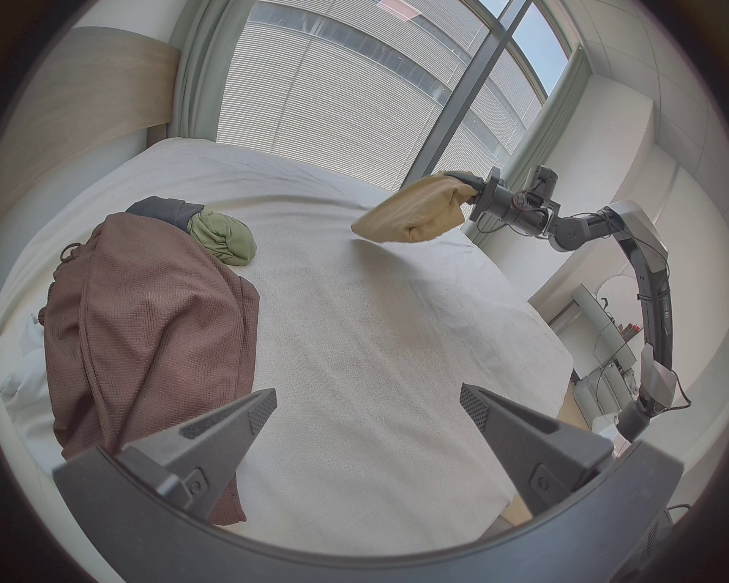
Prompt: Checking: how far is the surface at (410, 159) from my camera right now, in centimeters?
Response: 130.1 cm

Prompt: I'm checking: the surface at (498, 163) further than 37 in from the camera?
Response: yes

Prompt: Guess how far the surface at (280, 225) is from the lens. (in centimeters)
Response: 40.2 cm

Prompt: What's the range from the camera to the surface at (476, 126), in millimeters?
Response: 1107 mm

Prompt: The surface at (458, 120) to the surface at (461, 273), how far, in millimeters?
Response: 1203 mm

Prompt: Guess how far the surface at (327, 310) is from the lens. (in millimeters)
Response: 303 mm

